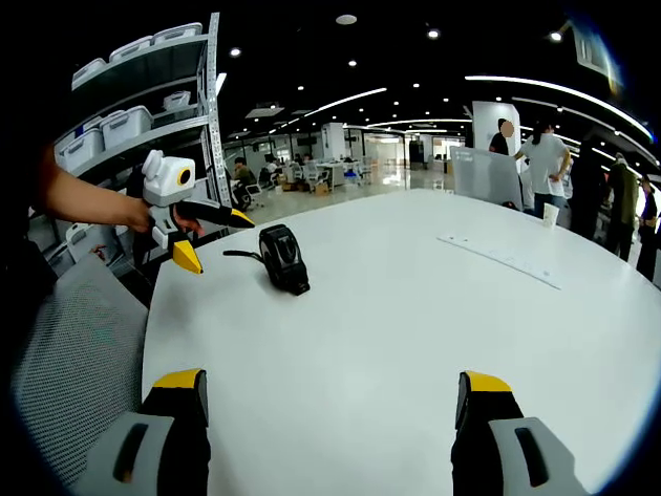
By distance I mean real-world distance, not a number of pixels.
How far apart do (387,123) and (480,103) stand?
2506 millimetres

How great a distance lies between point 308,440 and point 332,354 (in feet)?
0.309

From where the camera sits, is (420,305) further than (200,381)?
Yes

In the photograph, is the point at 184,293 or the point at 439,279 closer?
the point at 439,279

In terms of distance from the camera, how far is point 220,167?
0.936 meters

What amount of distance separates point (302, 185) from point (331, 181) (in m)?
0.764

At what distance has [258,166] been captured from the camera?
207.05 inches

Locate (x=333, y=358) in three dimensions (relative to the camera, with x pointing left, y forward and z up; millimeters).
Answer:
(-2, 201, -109)

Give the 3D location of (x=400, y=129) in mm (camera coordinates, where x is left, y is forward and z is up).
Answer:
(-1781, 4985, 3111)

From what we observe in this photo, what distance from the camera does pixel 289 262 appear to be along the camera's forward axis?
0.309 metres

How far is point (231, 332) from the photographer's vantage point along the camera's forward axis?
244mm

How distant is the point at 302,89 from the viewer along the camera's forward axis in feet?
12.660

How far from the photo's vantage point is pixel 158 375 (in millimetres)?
171

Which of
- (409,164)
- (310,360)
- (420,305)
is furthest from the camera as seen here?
(409,164)

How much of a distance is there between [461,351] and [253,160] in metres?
5.943

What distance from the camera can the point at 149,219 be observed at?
0.791 ft

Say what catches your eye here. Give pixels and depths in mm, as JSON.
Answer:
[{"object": "tape measure", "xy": [283, 258], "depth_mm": 306}]

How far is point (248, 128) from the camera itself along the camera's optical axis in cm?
501.3
